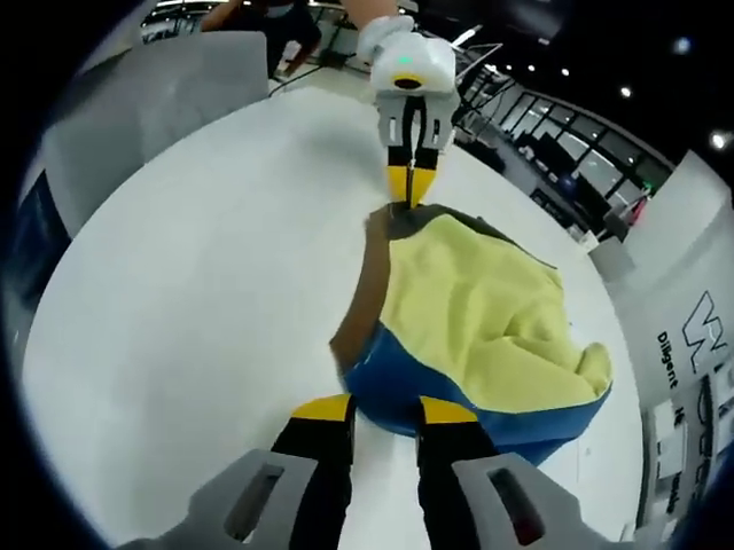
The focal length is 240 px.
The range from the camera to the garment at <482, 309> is 188mm.
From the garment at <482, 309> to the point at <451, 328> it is 34mm.
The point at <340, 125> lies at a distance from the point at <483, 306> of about 362mm.
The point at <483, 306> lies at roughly 189mm from the camera.
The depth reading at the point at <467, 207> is 335mm.
